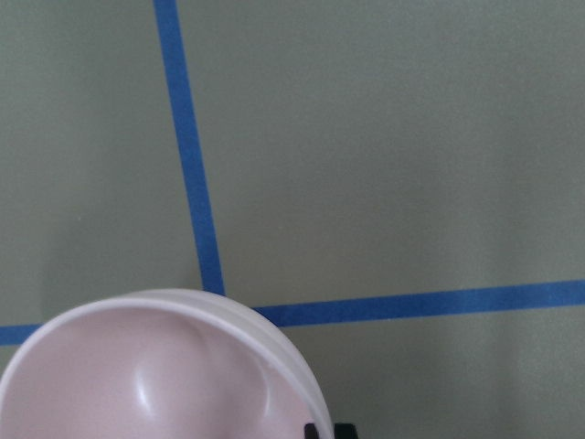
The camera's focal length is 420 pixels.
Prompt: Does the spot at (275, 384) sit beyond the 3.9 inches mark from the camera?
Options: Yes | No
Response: Yes

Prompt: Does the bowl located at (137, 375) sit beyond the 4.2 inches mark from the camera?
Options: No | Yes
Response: Yes

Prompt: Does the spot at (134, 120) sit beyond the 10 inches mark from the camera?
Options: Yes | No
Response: No

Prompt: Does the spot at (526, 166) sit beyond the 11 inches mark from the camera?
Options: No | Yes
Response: No

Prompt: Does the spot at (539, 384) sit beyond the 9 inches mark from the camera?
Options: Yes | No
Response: No

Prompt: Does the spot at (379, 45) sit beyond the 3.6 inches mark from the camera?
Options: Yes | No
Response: Yes

